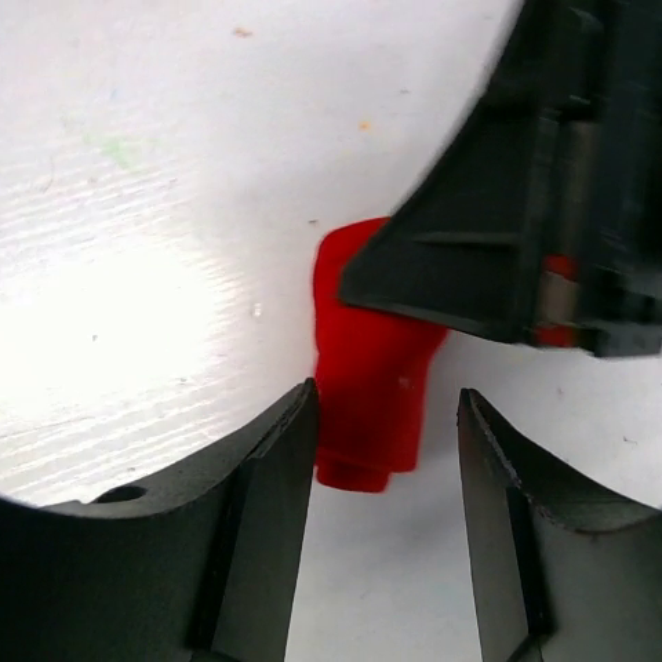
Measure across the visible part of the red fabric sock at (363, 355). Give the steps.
True size: about 3.7 cm
Opposite edges: (317, 356), (431, 354)
Apparent size = sqrt((431 - 317)^2 + (356 - 354)^2) = 114 px
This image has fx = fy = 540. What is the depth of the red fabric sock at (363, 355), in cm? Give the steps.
Distance from the camera = focal length * true size / apparent size = 540 * 3.7 / 114 = 17.5 cm
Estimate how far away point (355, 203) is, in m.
0.21
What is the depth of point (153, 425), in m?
0.19
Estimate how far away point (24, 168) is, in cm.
18.4
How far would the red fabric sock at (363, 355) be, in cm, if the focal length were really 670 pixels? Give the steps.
Distance from the camera = focal length * true size / apparent size = 670 * 3.7 / 114 = 21.7 cm
